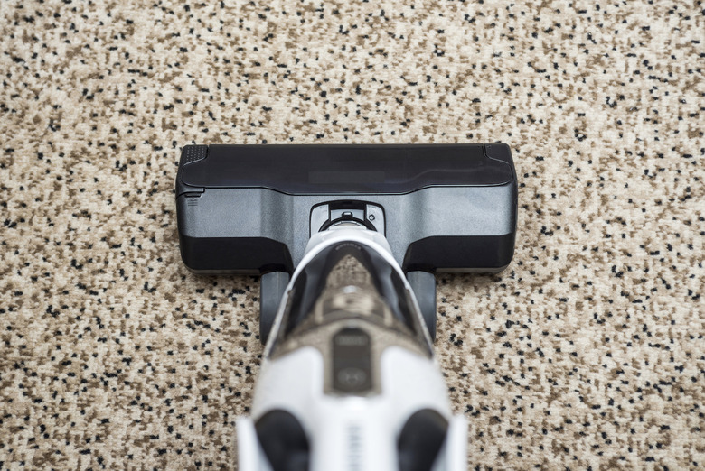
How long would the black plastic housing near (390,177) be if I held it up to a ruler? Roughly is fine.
248 mm

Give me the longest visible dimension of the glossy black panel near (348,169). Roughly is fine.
242 mm

